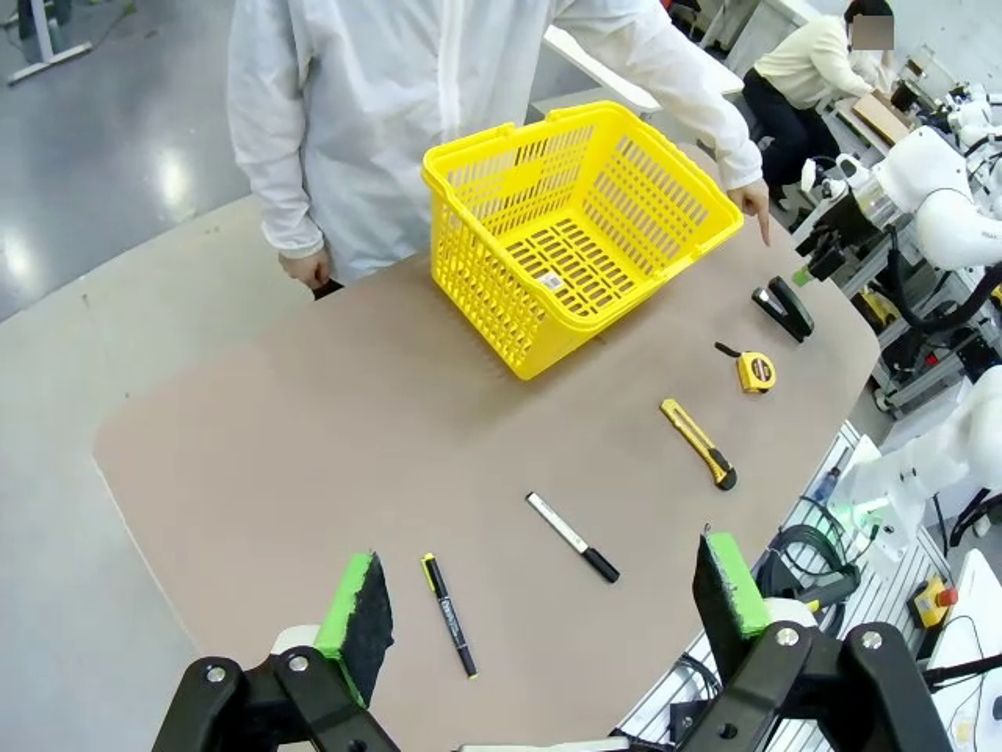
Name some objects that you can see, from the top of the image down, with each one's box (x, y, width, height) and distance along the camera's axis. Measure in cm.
yellow plastic basket: [423, 102, 319, 277], 81.2 cm
black stapler: [752, 276, 62, 67], 88.7 cm
yellow tape measure: [715, 342, 62, 51], 78.3 cm
yellow utility knife: [661, 400, 76, 90], 68.8 cm
white marker: [526, 492, 94, 91], 59.8 cm
black and yellow marker: [421, 553, 57, 127], 54.8 cm

